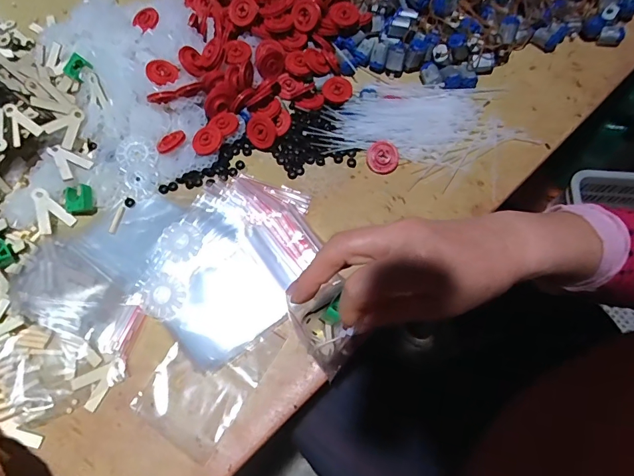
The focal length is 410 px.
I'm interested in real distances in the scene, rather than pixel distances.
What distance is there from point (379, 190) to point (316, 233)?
0.080 m

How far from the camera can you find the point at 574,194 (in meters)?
0.903

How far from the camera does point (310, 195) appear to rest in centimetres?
42.1

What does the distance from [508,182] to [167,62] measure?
381 mm

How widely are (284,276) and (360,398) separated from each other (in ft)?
0.542

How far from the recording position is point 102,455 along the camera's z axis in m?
0.333

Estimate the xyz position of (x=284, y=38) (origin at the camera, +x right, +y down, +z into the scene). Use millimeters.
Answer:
(-36, -222, 462)

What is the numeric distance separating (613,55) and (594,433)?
1.368 feet

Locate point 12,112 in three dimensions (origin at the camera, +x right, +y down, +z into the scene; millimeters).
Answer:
(-291, -121, 397)

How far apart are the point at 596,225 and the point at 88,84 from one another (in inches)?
19.36

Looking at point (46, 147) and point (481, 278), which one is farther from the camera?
point (46, 147)

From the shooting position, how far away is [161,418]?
341mm

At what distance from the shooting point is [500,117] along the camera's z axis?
453mm

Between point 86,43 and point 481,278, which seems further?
point 86,43

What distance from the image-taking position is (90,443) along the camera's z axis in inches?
13.24

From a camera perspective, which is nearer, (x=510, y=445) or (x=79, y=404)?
(x=79, y=404)

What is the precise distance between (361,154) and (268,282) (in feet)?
0.551

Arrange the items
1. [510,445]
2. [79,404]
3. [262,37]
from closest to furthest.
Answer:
1. [79,404]
2. [510,445]
3. [262,37]

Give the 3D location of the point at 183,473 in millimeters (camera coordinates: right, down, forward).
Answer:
(-105, 184, 324)

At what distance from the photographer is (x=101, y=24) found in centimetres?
47.3

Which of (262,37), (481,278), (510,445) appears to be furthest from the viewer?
(262,37)

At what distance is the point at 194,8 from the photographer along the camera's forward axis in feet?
1.639

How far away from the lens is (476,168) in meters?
0.427
